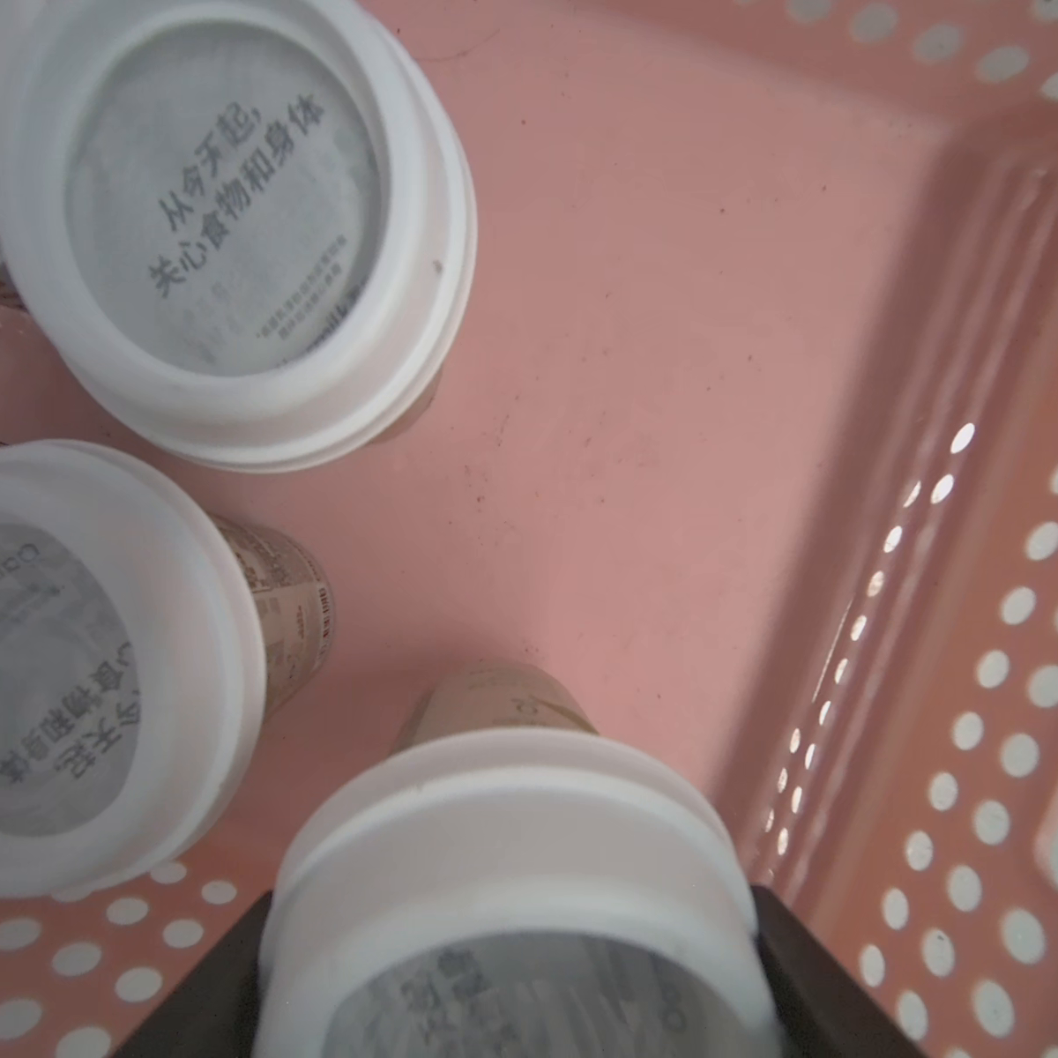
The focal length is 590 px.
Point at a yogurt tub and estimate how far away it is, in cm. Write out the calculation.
Position in the image: (239, 207)
Opposite edges: (0, 235), (475, 235)
Size in pixels = 475 - 0 = 475 px
Actual size ≈ 7.4 cm
Distance from the camera = focal length * actual size / size in pixels = 590 * 7.4 / 475 = 9.2 cm
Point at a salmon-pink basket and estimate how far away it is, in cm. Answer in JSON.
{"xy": [838, 465], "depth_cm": 16.0}
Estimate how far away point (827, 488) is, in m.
0.161
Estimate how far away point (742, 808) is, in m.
0.168
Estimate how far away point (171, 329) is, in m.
0.091
